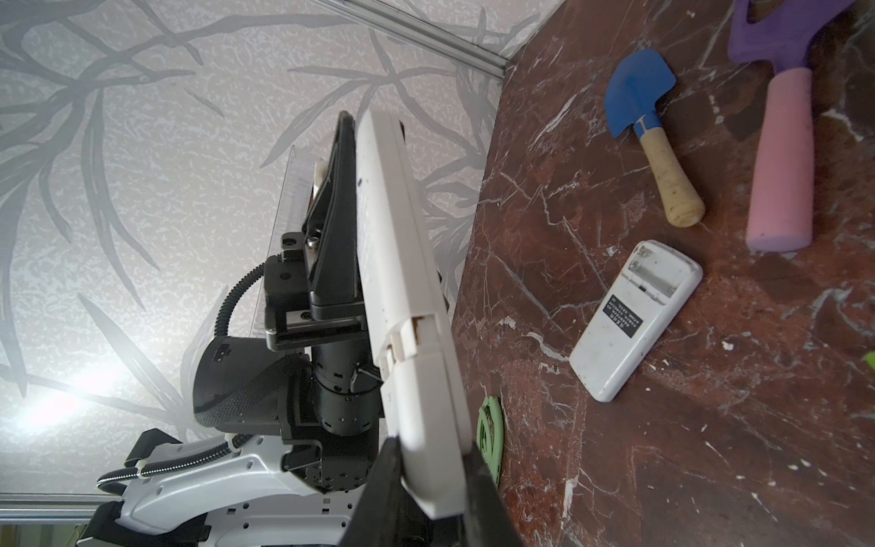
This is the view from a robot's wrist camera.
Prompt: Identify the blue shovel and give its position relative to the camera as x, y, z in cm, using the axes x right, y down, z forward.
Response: (21.1, -17.8, 30.0)

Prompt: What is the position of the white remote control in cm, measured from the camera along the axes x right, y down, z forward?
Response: (18.3, 0.3, 24.4)

